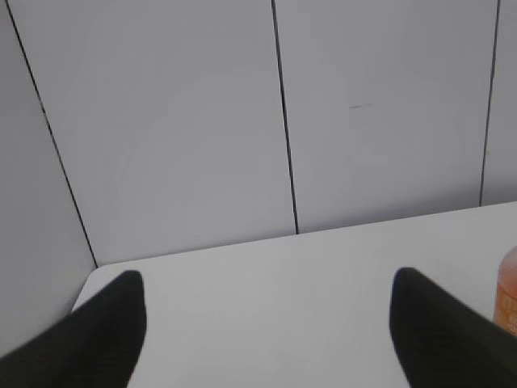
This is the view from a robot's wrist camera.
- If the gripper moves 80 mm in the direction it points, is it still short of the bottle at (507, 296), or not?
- Yes
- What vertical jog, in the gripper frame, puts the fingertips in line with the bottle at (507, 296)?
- 135 mm down
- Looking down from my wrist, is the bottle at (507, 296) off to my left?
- No
